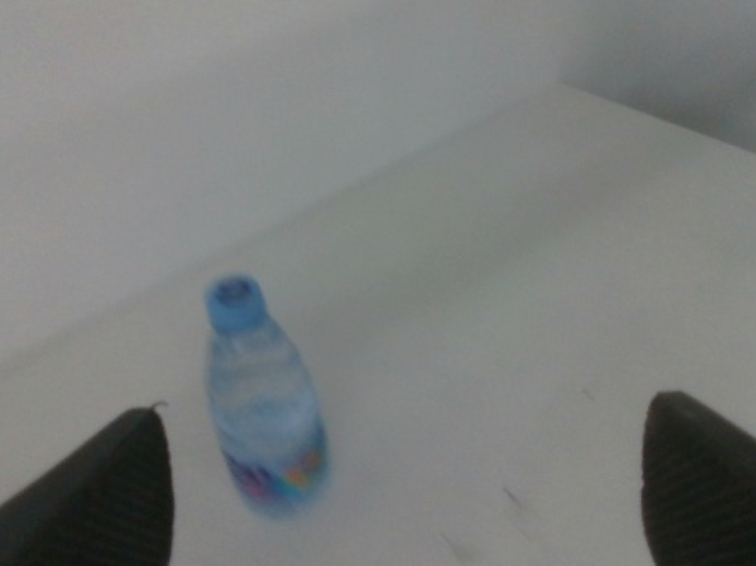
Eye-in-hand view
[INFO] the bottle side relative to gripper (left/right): left
